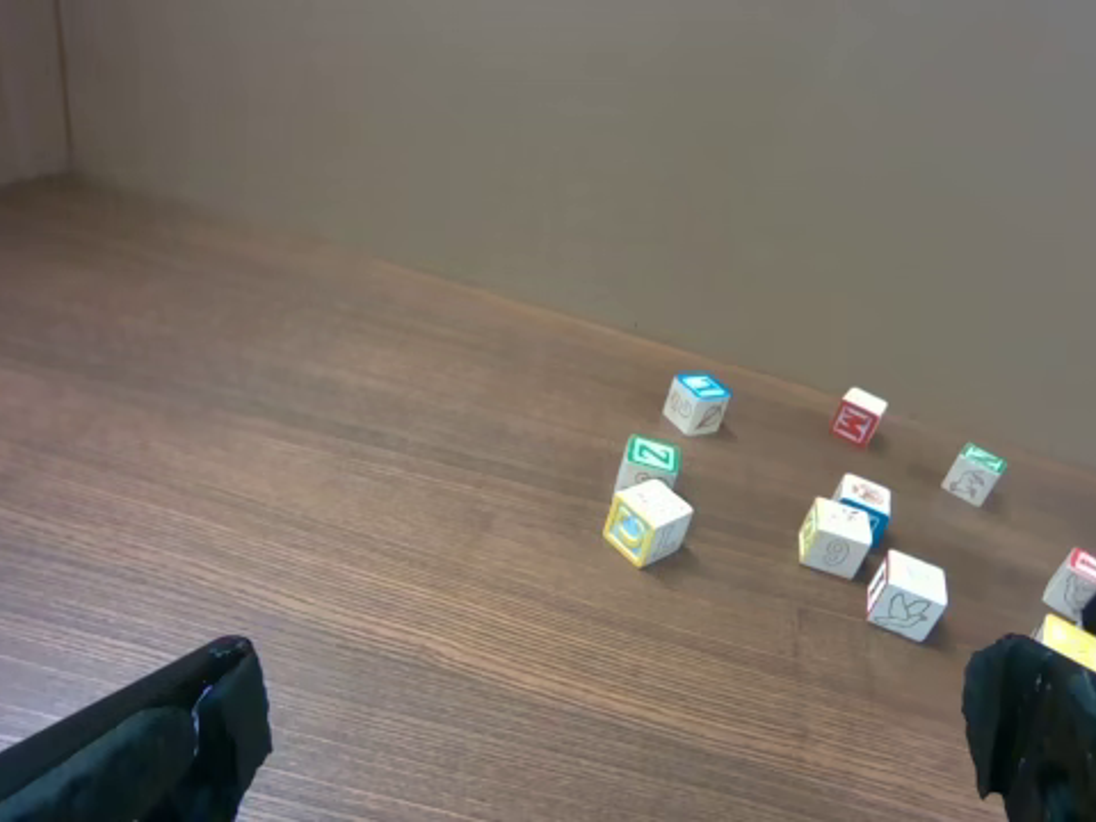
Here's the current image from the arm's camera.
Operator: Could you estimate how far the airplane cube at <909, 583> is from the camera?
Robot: 37.5 cm
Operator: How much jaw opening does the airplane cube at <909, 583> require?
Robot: 3.7 cm
